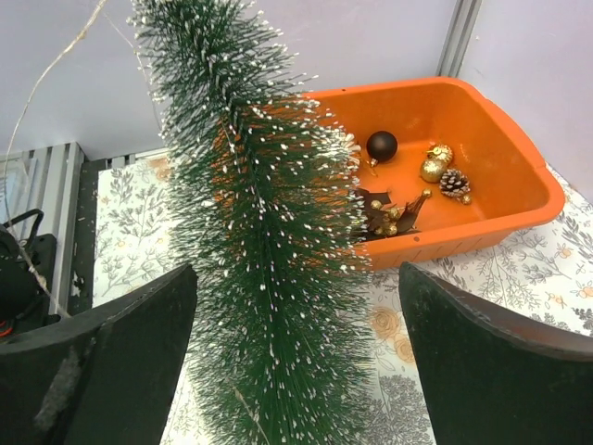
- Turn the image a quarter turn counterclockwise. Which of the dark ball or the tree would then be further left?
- the dark ball
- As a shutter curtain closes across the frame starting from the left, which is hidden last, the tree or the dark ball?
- the dark ball
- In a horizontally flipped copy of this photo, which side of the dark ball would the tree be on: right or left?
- right
